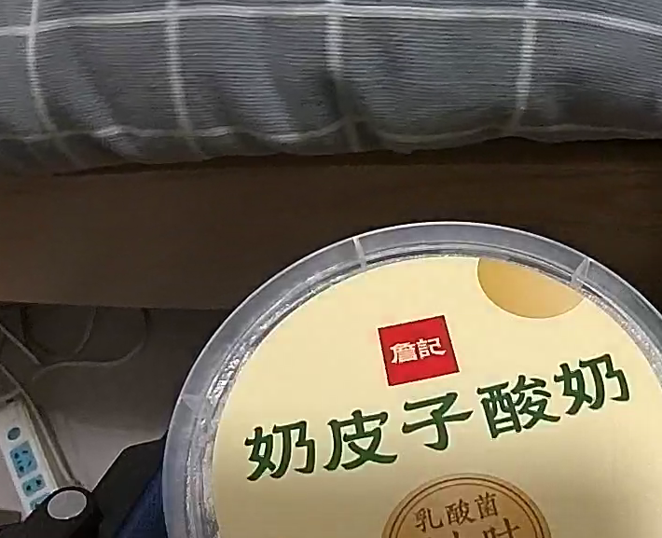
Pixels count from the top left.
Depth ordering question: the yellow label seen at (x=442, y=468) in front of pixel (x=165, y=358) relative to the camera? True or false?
True
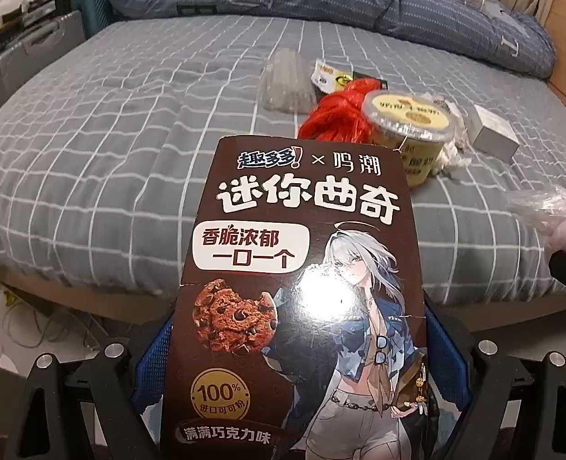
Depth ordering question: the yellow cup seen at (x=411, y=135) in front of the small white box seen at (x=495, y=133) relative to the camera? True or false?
True
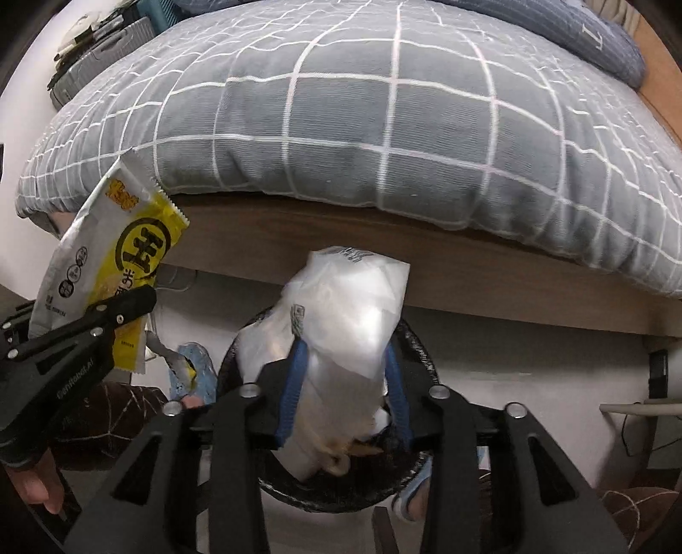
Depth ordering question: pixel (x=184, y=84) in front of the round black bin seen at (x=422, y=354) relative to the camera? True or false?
True
